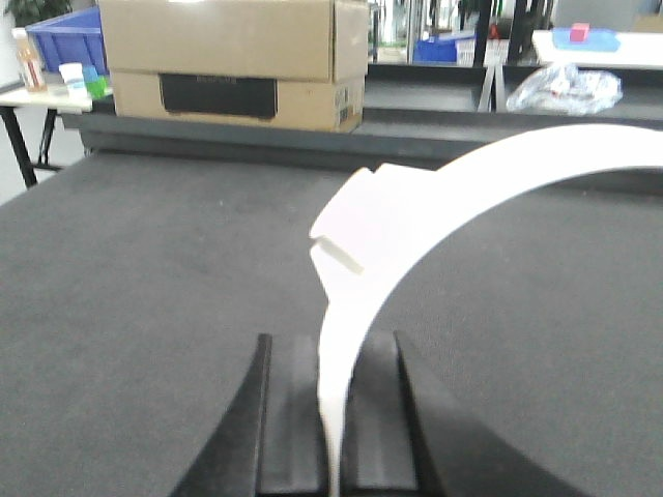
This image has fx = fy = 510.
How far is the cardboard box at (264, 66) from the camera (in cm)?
99.8
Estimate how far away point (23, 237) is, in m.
0.79
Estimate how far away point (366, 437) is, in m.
0.08
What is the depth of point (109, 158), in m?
1.05
